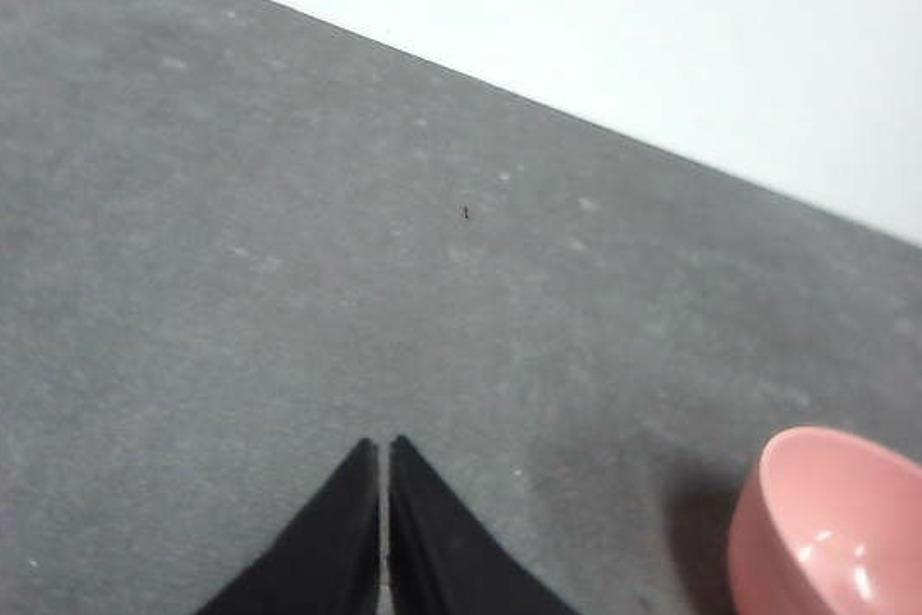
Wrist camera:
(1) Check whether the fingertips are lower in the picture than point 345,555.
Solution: No
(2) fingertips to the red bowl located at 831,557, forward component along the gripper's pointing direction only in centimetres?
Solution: 14.5cm
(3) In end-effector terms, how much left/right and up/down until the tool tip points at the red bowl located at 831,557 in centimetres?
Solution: Right 17.4cm / down 14.1cm
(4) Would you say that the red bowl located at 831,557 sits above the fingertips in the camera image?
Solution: No
